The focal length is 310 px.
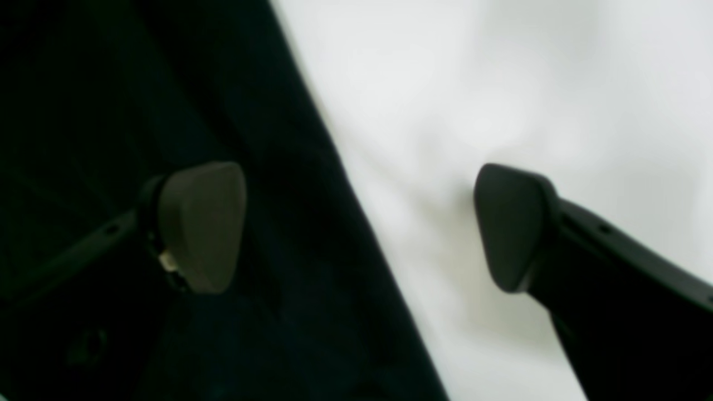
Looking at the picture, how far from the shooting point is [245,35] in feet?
0.44

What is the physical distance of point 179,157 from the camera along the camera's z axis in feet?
0.46
